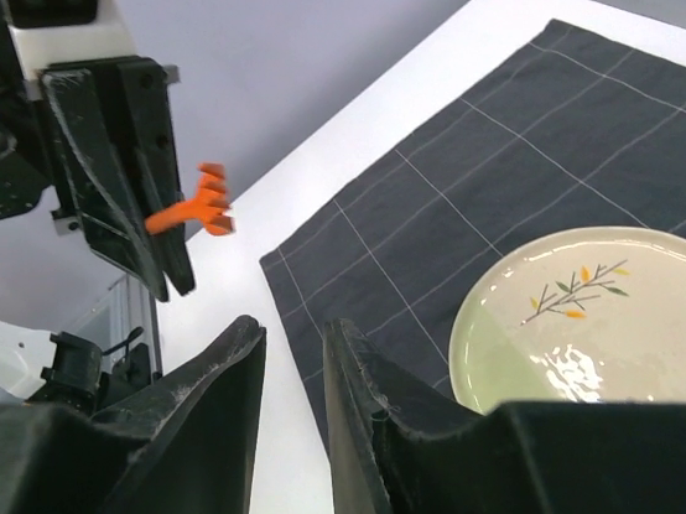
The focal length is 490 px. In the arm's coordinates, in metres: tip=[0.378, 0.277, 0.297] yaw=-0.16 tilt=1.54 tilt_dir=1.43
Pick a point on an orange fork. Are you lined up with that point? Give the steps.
Orange fork: pixel (209, 202)
Going straight down, the gripper lands at: (529, 498)
Offset right in the picture ≈ -0.017 m
Offset up in the picture ≈ 0.040 m
Picture right, in the arm's axes = (cos(yaw), sin(yaw)) = (cos(-0.16), sin(-0.16)) = (0.987, -0.159)
Picture up, in the arm's axes = (-sin(yaw), cos(yaw)) = (0.159, 0.987)
Move = offset right × picture right + offset up × picture up = -0.017 × (0.987, -0.159) + 0.040 × (0.159, 0.987) = (-0.010, 0.042) m
Target = tip + move = (0.378, 0.277) + (-0.010, 0.042) = (0.368, 0.319) m
Length of the move = √((-0.010)² + 0.042²) = 0.043 m
Lined up (within 0.02 m)? 0.043 ≥ 0.02, so no
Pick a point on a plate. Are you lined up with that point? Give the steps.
Plate: pixel (586, 316)
Going straight down, the gripper lands at: (529, 498)
Offset right in the picture ≈ 0.076 m
Offset up in the picture ≈ 0.120 m
Picture right, in the arm's axes = (cos(yaw), sin(yaw)) = (cos(-0.16), sin(-0.16)) = (0.987, -0.159)
Picture up, in the arm's axes = (-sin(yaw), cos(yaw)) = (0.159, 0.987)
Move = offset right × picture right + offset up × picture up = 0.076 × (0.987, -0.159) + 0.120 × (0.159, 0.987) = (0.094, 0.106) m
Target = tip + move = (0.378, 0.277) + (0.094, 0.106) = (0.472, 0.383) m
Length of the move = √(0.094² + 0.106²) = 0.142 m
Lined up (within 0.02 m)? 0.142 ≥ 0.02, so no
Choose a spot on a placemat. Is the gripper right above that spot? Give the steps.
Placemat: pixel (578, 134)
Going straight down, the gripper lands at: (529, 498)
Offset right in the picture ≈ 0.131 m
Offset up in the picture ≈ 0.306 m
Picture right, in the arm's axes = (cos(yaw), sin(yaw)) = (cos(-0.16), sin(-0.16)) = (0.987, -0.159)
Picture up, in the arm's axes = (-sin(yaw), cos(yaw)) = (0.159, 0.987)
Move = offset right × picture right + offset up × picture up = 0.131 × (0.987, -0.159) + 0.306 × (0.159, 0.987) = (0.178, 0.281) m
Target = tip + move = (0.378, 0.277) + (0.178, 0.281) = (0.556, 0.558) m
Length of the move = √(0.178² + 0.281²) = 0.333 m
Lined up (within 0.02 m)? 0.333 ≥ 0.02, so no
